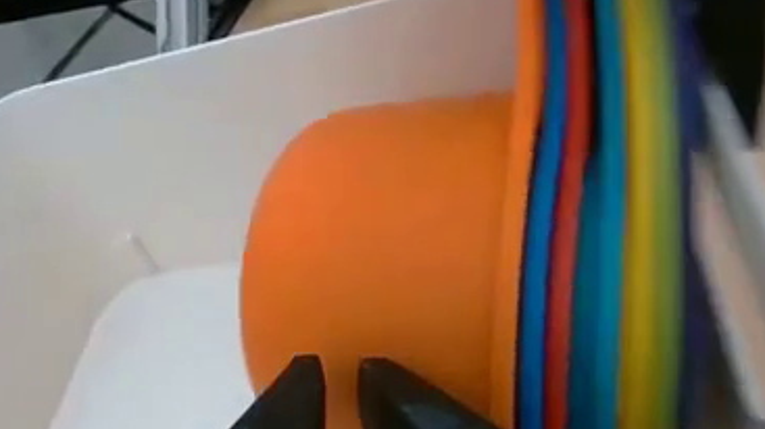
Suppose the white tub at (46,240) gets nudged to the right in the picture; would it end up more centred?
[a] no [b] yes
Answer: b
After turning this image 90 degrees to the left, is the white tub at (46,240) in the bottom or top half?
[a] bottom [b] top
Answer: a
